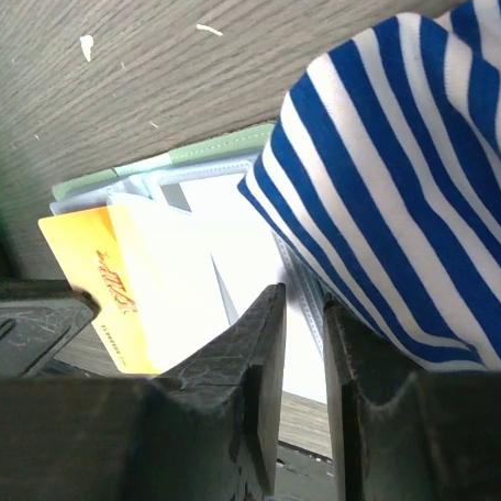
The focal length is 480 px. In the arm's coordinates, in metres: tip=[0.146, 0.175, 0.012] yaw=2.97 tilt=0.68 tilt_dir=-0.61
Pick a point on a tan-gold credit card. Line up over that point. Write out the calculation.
Tan-gold credit card: pixel (80, 231)
Spot straight below the gripper: (303, 300)
Error right in the image: about -0.110 m
Error up in the image: about -0.010 m, after correcting for the viewing angle (in raw pixels, the point is above the landing spot)
Image right, in the arm's axes = (cos(yaw), sin(yaw)) = (cos(2.97), sin(2.97)) = (-0.985, 0.171)
Image up, in the arm's axes = (-sin(yaw), cos(yaw)) = (-0.171, -0.985)
Move = error right * image right + error up * image up = -0.110 * (-0.985, 0.171) + (-0.010) * (-0.171, -0.985) = (0.110, -0.009) m
Target = tip + move = (0.146, 0.175) + (0.110, -0.009) = (0.256, 0.166) m
Length of the move = sqrt(0.110^2 + (-0.009)^2) = 0.110 m
Lined up to begin with (within 0.02 m)? 0.110 >= 0.02, so no
